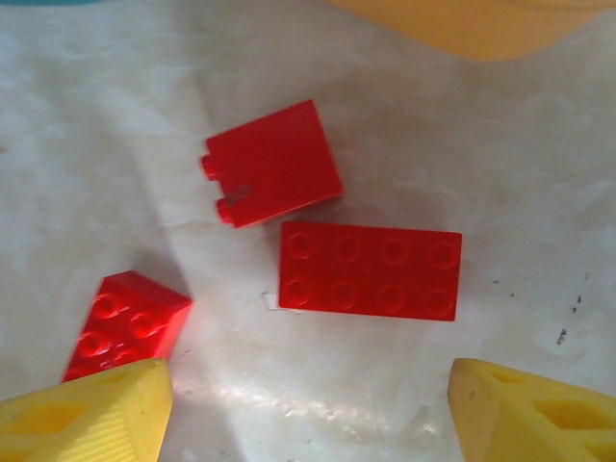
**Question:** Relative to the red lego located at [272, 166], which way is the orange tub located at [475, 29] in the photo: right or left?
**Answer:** right

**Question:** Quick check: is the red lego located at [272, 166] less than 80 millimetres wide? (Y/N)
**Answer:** Y

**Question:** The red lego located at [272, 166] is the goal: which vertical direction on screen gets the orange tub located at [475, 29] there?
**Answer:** down

